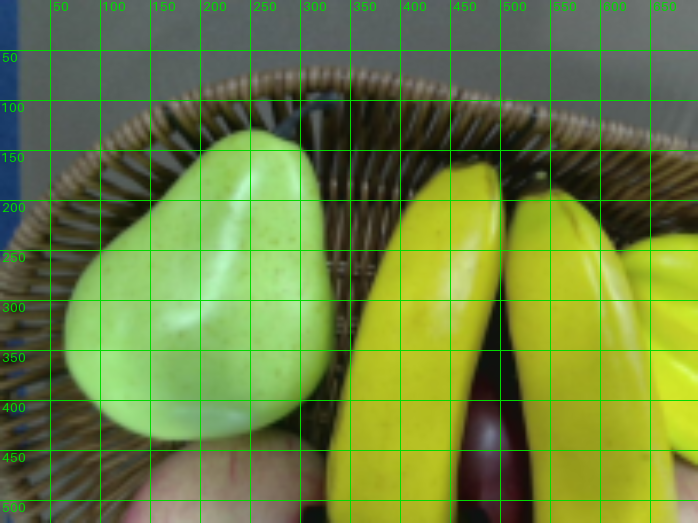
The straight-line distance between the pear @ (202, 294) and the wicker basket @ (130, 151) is 4.9 cm.
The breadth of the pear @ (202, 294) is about 7.9 cm.
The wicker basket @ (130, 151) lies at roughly 14.2 cm from the camera.
